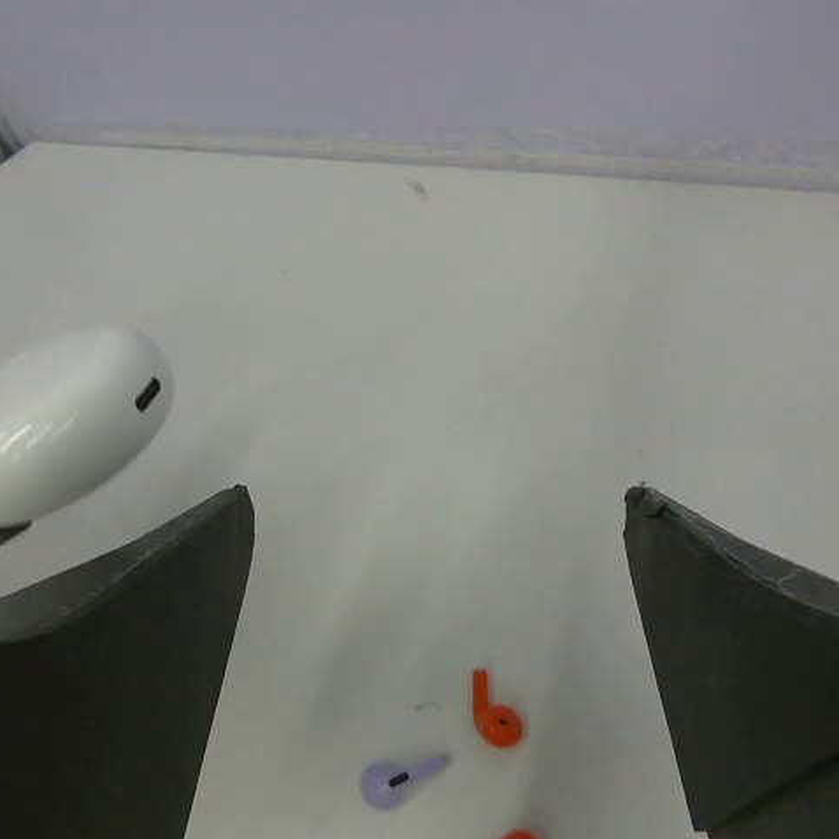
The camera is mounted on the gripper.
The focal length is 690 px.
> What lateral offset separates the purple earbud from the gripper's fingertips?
0.020 metres to the left
